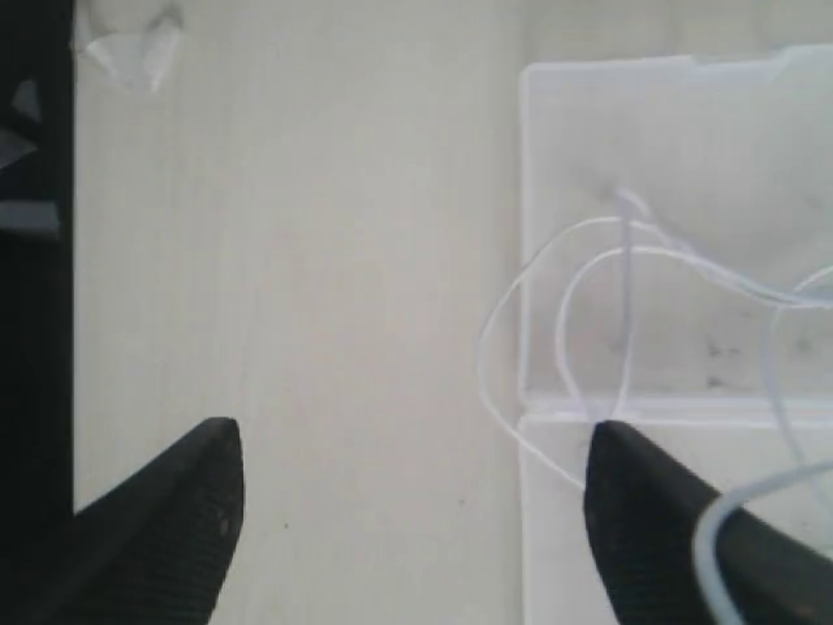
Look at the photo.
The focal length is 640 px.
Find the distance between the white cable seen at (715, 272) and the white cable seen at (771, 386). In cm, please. 3.4
